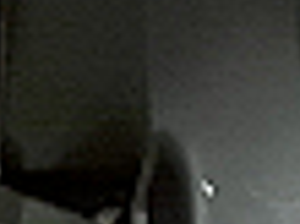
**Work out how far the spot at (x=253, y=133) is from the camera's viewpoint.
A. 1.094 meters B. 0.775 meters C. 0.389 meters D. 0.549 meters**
C.

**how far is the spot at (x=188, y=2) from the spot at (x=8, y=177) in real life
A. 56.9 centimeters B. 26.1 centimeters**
B.

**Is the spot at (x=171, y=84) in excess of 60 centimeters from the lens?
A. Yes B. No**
B.

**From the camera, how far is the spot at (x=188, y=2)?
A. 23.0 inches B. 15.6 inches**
B.

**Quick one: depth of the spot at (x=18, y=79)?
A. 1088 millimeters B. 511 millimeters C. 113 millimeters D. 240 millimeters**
B.

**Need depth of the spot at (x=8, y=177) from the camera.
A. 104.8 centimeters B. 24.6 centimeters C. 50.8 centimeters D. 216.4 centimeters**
C.

